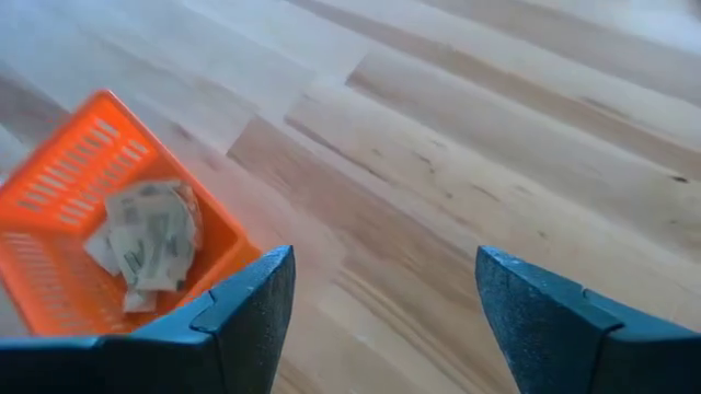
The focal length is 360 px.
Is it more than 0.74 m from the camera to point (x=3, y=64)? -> no
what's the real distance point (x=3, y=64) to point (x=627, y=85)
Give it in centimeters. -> around 52.5 cm
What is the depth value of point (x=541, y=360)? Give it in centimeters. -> around 7.5 cm
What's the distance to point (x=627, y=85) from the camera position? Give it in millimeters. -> around 218 mm
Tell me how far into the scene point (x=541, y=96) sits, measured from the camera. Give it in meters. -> around 0.227 m
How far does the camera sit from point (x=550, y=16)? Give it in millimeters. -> around 243 mm
